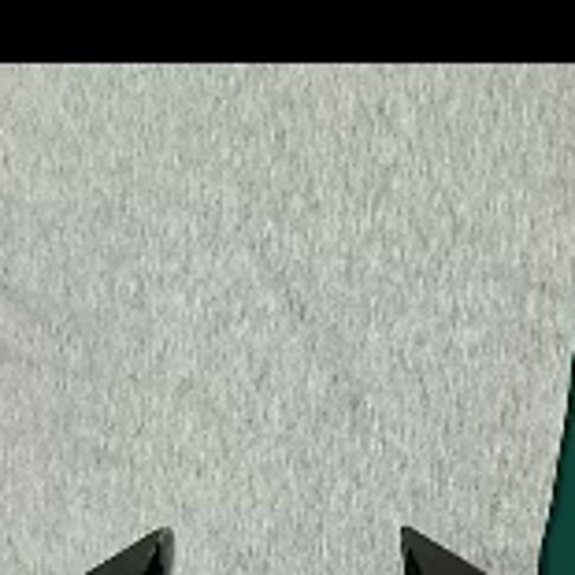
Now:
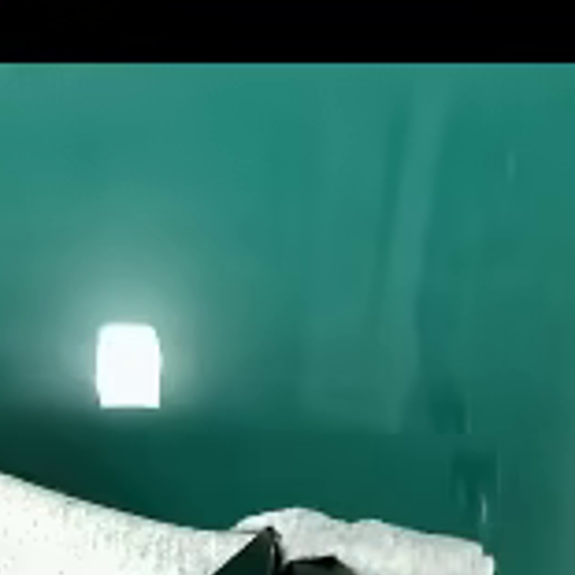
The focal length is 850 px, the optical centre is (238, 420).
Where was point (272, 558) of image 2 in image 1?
on the gripper
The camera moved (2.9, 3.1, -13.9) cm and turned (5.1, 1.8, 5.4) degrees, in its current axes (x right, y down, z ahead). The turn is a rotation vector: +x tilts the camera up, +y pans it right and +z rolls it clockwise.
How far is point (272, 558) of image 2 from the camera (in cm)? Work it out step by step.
In image 1: it moves with the camera, so can't triangulate
Depth by eye ≈ 15.0 cm
